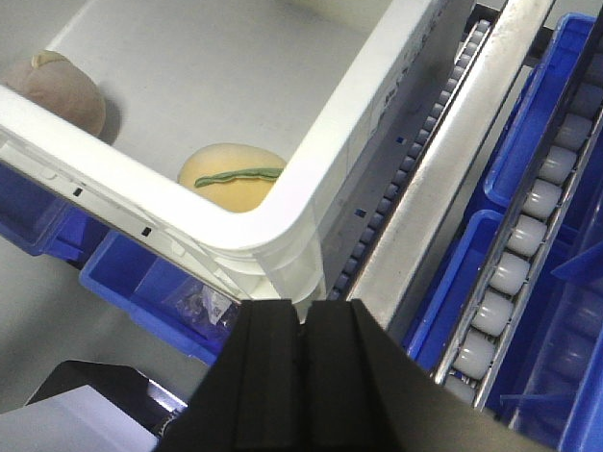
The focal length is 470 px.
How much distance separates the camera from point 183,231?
19.1 cm

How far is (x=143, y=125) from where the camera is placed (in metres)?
0.42

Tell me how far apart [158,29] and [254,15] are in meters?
0.10

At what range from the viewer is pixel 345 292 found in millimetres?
341

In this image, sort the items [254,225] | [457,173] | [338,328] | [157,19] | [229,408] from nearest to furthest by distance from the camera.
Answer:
[229,408]
[338,328]
[254,225]
[457,173]
[157,19]

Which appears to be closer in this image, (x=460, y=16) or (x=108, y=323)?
(x=460, y=16)

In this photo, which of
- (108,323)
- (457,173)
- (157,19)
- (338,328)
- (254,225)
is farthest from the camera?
(108,323)

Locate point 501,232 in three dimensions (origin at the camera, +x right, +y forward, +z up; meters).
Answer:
(0.166, 0.398, -0.005)

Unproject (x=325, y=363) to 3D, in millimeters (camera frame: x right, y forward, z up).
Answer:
(5, 93, -26)

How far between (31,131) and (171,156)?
0.20 metres

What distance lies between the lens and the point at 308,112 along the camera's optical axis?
0.41 meters

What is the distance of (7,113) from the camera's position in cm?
21.5

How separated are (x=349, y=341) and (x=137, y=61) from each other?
427mm

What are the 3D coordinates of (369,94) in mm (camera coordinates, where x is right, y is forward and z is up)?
(29, 200, 56)

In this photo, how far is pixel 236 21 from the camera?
452mm

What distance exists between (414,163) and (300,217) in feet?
0.71

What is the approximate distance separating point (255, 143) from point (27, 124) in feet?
0.69

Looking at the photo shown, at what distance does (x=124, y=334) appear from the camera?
119.5 cm

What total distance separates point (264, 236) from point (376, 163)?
11.14 inches

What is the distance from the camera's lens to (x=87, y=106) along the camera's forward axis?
15.13 inches

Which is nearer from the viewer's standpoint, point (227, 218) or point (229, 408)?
point (229, 408)

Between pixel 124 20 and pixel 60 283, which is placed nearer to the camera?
pixel 124 20

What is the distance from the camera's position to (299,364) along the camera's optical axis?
0.304 ft
